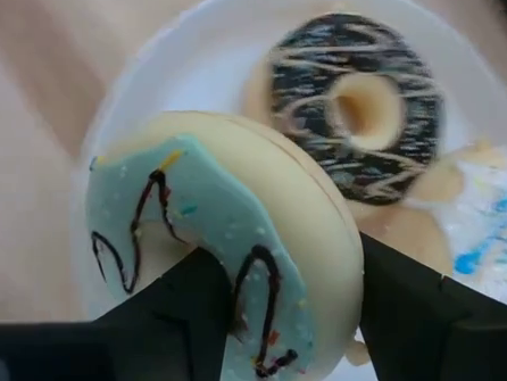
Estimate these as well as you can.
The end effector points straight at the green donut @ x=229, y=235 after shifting 16 millimetres left and 17 millimetres up.
